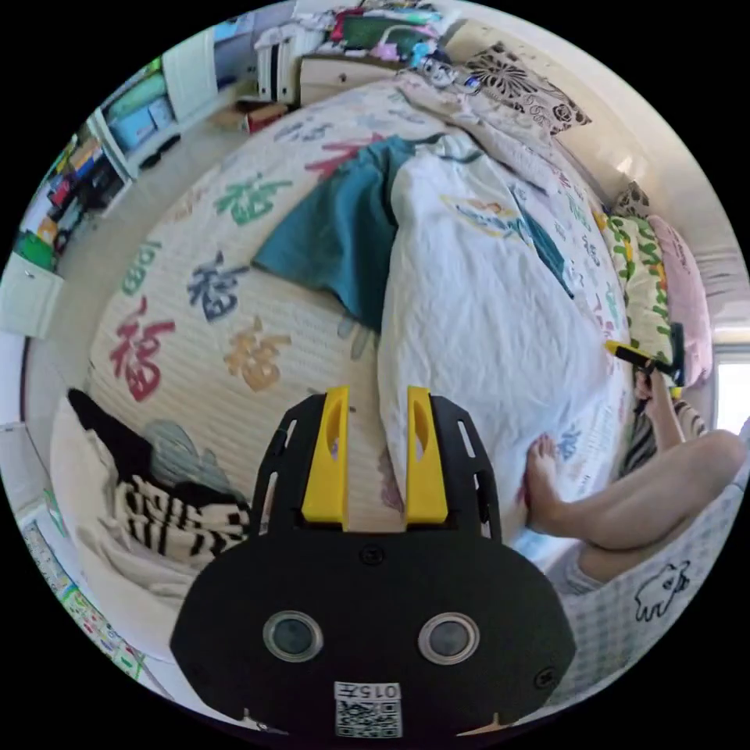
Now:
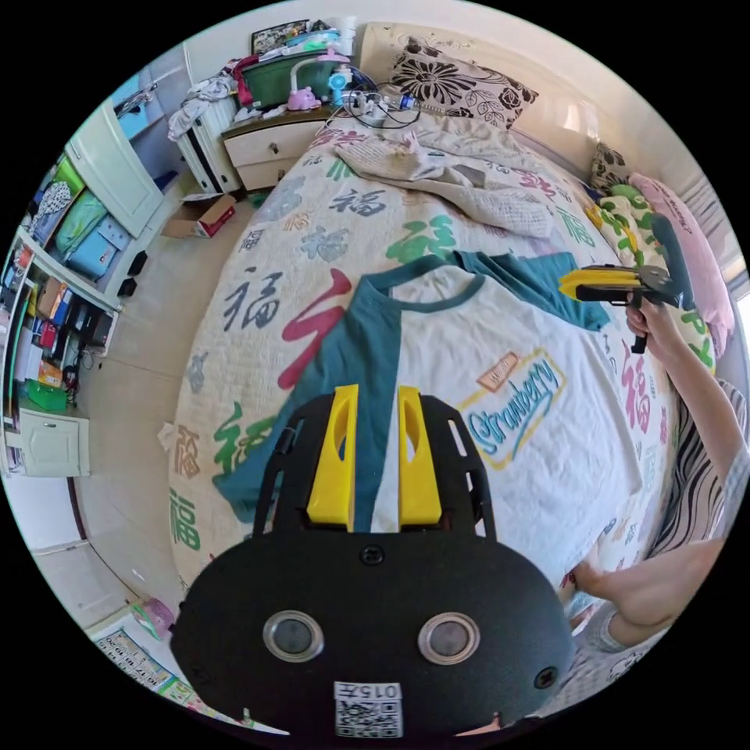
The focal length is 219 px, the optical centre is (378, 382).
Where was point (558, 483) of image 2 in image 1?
[532, 339]
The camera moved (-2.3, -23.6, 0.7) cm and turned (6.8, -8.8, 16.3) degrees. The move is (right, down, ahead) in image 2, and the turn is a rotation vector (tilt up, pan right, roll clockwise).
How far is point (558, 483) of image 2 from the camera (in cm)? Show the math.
Same point in image 1: (532, 339)
Lens distortion: too large to triangulate
Depth ≈ 22.5 cm
